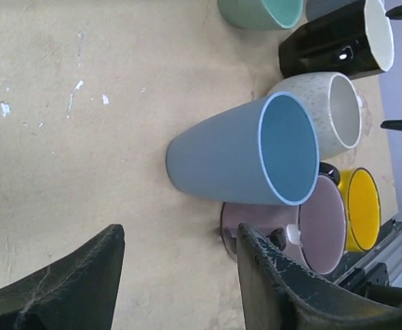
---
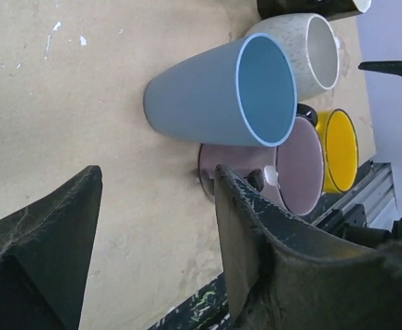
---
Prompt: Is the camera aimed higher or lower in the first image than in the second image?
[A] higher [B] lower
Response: A

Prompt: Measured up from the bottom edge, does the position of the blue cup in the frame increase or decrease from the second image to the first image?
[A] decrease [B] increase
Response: A

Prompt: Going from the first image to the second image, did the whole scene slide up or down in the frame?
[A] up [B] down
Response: A

